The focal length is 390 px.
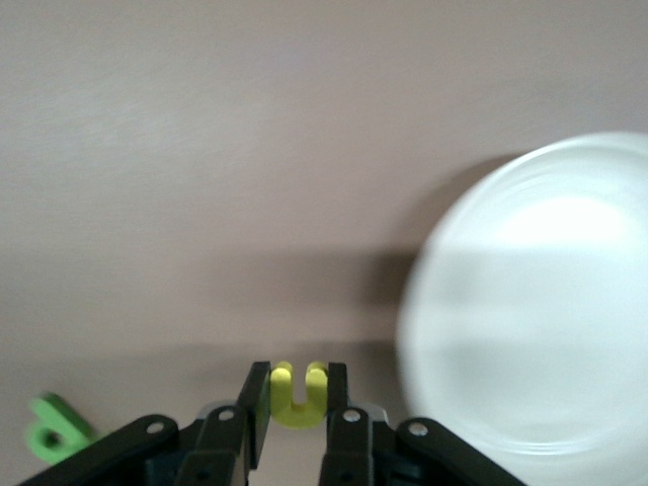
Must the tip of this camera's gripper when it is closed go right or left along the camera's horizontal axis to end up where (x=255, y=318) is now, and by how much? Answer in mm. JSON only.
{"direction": "left", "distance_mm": 27}

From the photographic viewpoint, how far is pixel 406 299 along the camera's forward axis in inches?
8.46

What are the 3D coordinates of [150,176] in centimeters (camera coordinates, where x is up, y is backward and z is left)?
(3.4, -19.6, 8.9)

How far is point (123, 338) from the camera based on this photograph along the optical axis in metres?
0.20

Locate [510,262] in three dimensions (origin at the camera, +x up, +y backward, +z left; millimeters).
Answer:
(-10, -214, -101)

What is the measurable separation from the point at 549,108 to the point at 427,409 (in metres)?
0.18

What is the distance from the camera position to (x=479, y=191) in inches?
7.36

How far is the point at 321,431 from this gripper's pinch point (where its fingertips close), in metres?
0.07

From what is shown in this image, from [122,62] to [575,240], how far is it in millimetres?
255

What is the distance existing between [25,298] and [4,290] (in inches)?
0.42

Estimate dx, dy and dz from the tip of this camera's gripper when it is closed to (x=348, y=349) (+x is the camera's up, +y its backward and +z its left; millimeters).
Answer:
(2, -51, -23)

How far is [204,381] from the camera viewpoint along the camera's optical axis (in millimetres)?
209

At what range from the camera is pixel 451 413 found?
0.21 metres

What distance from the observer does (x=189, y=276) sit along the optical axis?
20.3 cm

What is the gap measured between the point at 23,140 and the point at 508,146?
9.74 inches

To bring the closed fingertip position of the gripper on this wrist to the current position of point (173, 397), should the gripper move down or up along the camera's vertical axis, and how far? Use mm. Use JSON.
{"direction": "down", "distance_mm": 22}

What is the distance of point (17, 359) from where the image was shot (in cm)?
19.9

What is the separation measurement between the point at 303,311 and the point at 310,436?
0.237 feet

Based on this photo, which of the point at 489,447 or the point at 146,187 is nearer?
the point at 146,187

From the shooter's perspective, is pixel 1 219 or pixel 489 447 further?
pixel 489 447

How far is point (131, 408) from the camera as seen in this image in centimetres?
20.7

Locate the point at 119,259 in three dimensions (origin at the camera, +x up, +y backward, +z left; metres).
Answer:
(-0.008, -0.199, 0.105)

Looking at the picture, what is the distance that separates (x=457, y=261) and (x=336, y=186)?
75mm

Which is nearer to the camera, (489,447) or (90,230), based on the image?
(90,230)

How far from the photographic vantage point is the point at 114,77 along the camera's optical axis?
19.0 cm
